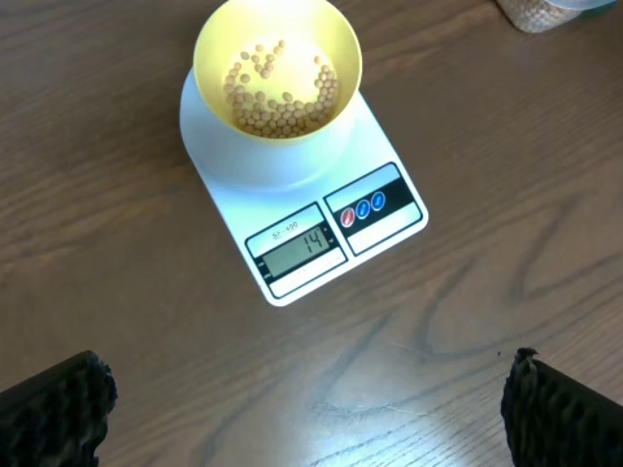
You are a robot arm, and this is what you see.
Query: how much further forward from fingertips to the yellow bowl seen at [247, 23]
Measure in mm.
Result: 292 mm.
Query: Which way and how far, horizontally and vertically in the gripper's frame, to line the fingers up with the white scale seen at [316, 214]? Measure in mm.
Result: Move the gripper 3 mm to the right and 65 mm down.
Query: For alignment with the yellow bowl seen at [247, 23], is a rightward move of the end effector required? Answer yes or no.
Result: no
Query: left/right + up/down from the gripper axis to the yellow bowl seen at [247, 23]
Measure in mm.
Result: To center the yellow bowl seen at [247, 23] on the tool axis, the gripper moves 50 mm to the left and 75 mm up.
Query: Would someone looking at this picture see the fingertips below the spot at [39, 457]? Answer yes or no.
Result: No.
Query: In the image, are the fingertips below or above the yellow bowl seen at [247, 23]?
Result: In the image, the fingertips are below the yellow bowl seen at [247, 23].
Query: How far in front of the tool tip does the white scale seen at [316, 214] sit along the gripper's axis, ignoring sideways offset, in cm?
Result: 24.5 cm along the approach axis.
